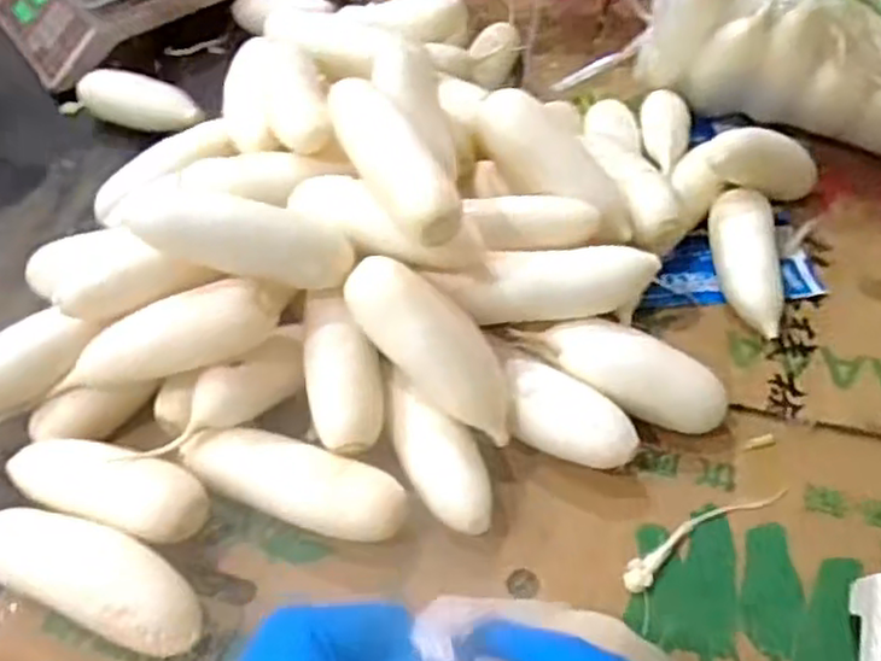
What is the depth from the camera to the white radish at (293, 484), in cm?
64.9
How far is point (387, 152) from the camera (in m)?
0.622
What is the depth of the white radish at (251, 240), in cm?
61.2
